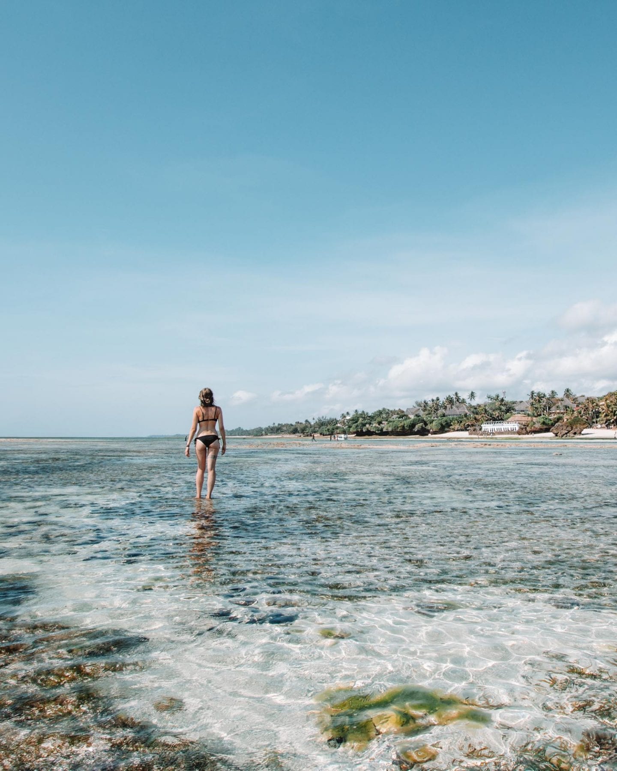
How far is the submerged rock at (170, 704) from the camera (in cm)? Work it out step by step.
Edge pixels: (153, 704), (184, 704)
Real span ≈ 21.6 cm
Span in pixels = 184 - 153 = 31 px
Focal length ≈ 520 px
Distance from the camera = focal length * real span / span in pixels = 520 * 21.6 / 31 = 362.3 cm
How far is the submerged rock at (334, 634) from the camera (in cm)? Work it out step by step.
Edge pixels: (318, 632), (350, 635)
Real span ≈ 30.5 cm
Span in pixels = sqrt((350 - 318)^2 + (635 - 632)^2) = 32 px
Distance from the camera = focal length * real span / span in pixels = 520 * 30.5 / 32 = 495.6 cm
